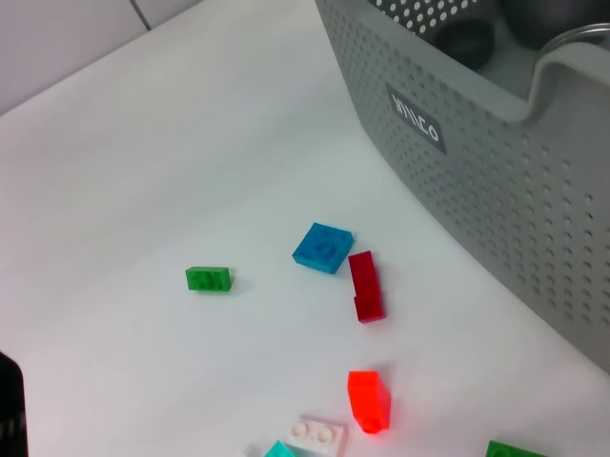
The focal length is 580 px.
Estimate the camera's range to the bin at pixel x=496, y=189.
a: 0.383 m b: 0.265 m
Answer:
b
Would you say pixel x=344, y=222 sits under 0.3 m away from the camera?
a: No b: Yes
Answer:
a
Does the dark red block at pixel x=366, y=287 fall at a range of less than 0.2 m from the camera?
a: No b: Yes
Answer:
a
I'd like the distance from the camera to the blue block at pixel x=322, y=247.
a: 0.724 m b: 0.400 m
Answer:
b
